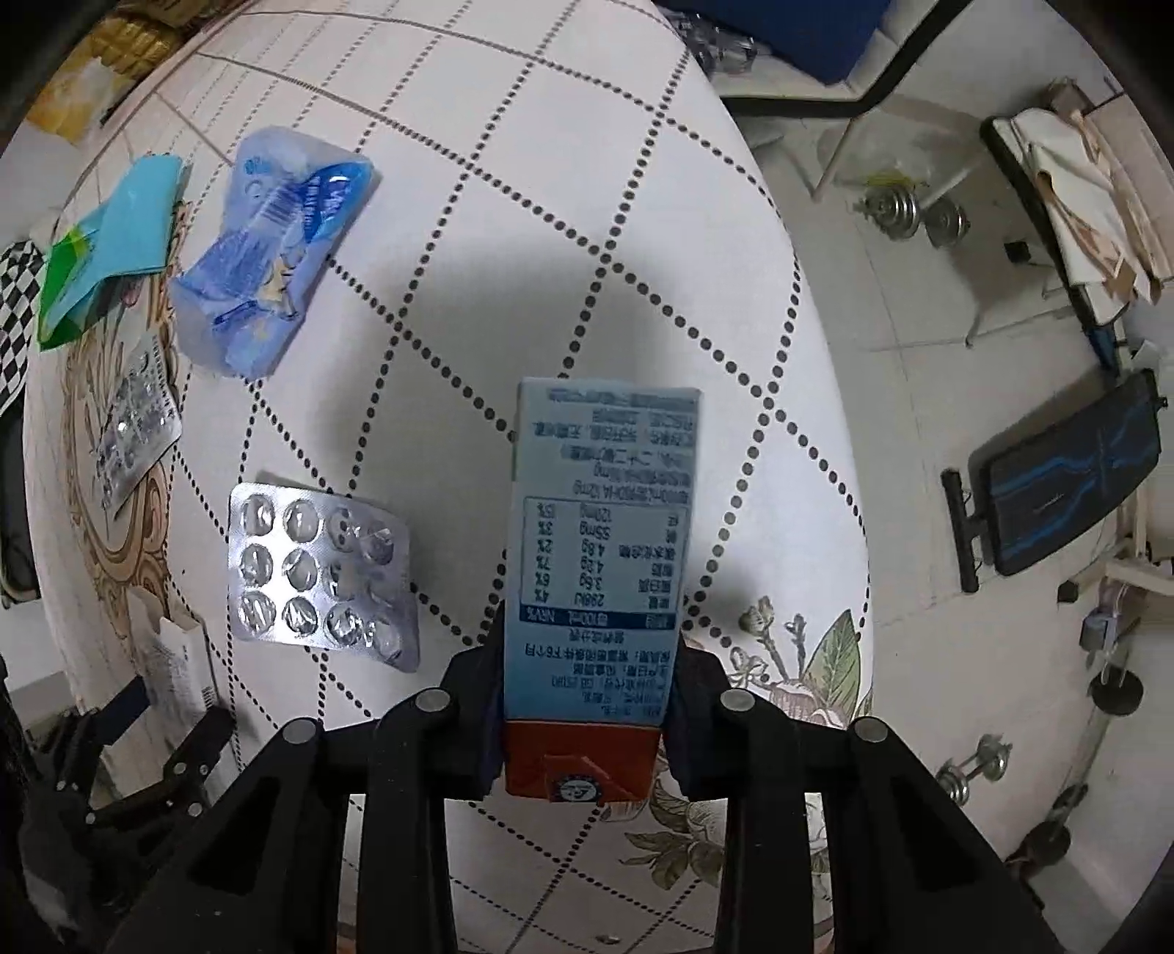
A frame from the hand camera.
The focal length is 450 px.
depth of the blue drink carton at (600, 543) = 0.075 m
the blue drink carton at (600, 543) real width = 0.031 m
